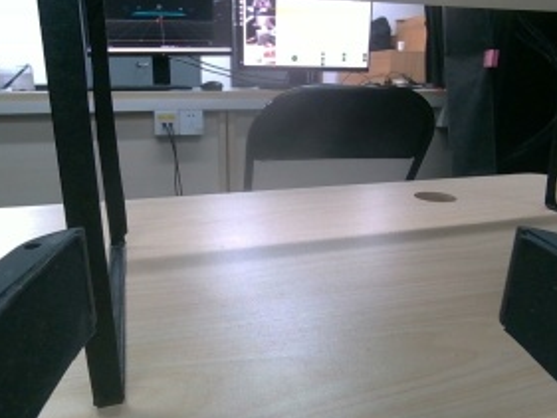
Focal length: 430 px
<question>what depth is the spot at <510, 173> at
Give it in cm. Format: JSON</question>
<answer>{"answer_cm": 149.1}</answer>
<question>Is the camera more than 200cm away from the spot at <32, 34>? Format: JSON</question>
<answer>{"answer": true}</answer>
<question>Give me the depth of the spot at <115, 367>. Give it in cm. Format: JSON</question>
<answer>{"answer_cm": 17.9}</answer>
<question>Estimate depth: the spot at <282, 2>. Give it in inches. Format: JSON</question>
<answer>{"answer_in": 69.3}</answer>
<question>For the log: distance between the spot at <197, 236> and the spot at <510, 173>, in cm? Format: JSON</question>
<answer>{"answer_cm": 140.3}</answer>
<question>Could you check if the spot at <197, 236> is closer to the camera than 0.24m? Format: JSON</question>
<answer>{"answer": false}</answer>
